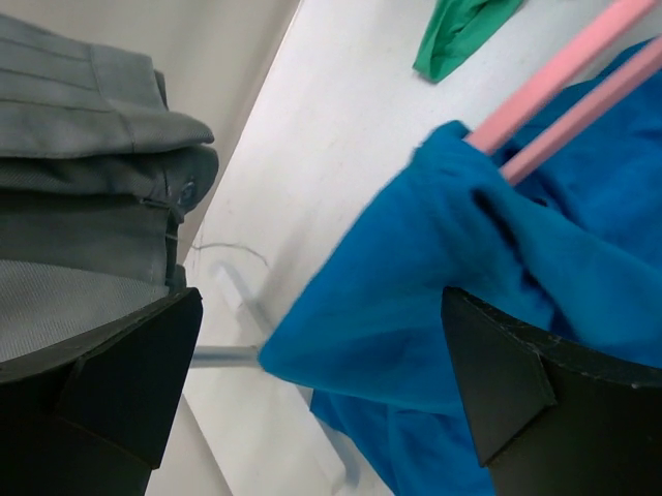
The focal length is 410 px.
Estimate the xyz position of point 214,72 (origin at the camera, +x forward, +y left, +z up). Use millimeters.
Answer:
(614, 182, 276)

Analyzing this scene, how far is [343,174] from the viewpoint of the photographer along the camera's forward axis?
49.1 centimetres

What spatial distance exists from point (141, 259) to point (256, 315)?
0.349m

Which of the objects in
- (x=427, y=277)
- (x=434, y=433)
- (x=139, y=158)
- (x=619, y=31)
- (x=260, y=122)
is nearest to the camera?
(x=619, y=31)

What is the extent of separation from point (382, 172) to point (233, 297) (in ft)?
0.897

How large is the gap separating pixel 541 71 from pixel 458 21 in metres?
0.360

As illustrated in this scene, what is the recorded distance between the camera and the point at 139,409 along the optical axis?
0.344 ft

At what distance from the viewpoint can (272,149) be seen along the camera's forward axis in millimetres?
590

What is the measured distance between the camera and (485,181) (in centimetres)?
10.5

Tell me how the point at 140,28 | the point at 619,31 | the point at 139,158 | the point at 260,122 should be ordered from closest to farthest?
the point at 619,31
the point at 139,158
the point at 140,28
the point at 260,122

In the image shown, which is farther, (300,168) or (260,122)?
(260,122)

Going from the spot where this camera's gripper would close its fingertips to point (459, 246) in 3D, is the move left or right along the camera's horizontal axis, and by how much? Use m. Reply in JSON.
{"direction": "right", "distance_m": 0.043}

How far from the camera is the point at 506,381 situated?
0.312 feet

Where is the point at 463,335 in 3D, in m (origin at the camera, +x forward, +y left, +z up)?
(0.126, -0.041, -0.025)

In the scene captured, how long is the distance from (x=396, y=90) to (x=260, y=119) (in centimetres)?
24.9

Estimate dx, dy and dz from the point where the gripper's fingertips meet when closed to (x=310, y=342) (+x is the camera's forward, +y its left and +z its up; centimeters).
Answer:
(1.1, 0.3, -1.9)

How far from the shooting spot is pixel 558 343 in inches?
3.53

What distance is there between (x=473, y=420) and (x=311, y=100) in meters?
0.507

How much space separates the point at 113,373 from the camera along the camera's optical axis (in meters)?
0.093

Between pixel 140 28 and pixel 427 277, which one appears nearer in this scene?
pixel 427 277

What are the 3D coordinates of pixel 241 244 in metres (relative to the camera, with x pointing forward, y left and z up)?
(0.606, 0.138, 0.014)

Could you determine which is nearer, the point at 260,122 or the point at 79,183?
the point at 79,183

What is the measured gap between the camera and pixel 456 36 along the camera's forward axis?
40.5 cm

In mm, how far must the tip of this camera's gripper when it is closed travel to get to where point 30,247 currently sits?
129

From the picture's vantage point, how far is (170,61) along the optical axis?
1.862ft

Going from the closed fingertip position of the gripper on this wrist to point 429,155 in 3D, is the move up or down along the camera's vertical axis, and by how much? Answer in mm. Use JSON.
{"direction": "up", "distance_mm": 44}

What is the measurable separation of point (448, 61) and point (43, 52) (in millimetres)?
349
